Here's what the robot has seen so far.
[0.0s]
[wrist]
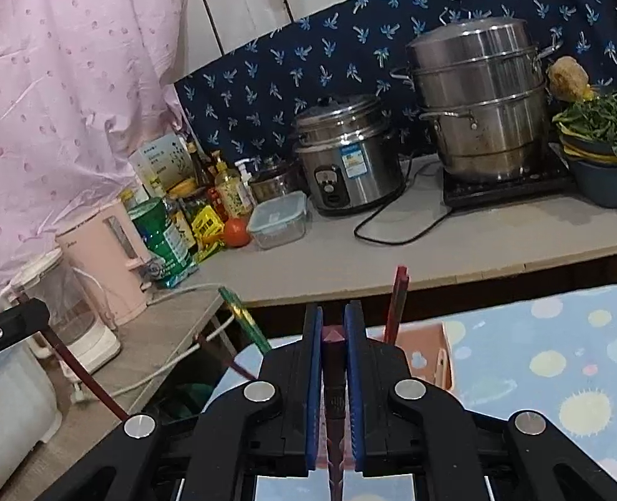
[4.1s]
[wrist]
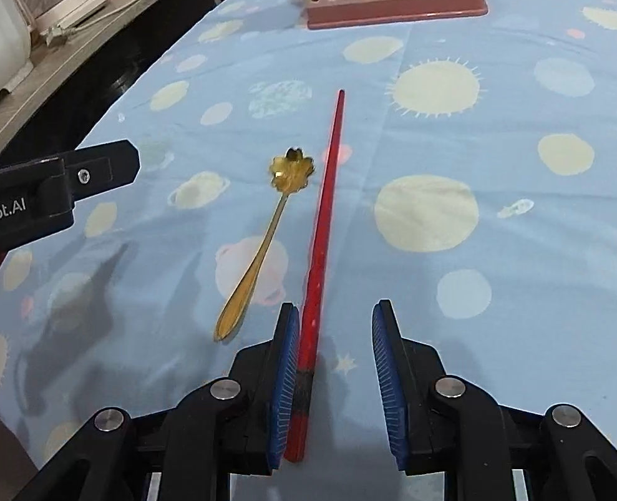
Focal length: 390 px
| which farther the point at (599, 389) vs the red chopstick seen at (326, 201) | The red chopstick seen at (326, 201). |
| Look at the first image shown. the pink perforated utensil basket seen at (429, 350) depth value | 14 inches. |
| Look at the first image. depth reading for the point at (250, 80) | 45 inches. |
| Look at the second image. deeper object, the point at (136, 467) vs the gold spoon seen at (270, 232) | The gold spoon seen at (270, 232). |
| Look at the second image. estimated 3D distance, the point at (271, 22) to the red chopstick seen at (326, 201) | 12 inches. |
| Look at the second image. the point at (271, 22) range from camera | 15 inches. |
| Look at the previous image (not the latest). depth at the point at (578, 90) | 25 inches. |
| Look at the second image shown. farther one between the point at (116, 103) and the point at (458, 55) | The point at (116, 103). |
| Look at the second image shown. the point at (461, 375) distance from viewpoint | 6 inches. |
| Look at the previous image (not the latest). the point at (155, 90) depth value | 44 inches. |
